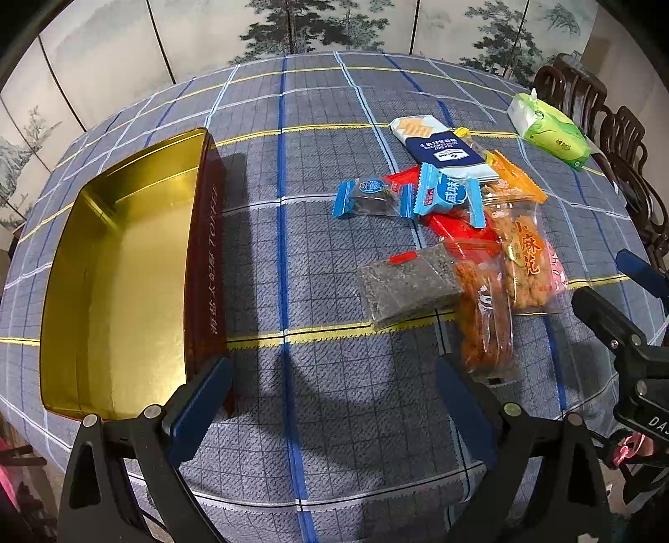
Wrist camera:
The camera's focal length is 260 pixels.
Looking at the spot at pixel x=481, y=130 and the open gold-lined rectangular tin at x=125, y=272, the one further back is the spot at pixel x=481, y=130.
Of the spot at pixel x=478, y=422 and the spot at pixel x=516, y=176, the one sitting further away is the spot at pixel x=516, y=176.
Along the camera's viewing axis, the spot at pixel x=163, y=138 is 263 mm out.
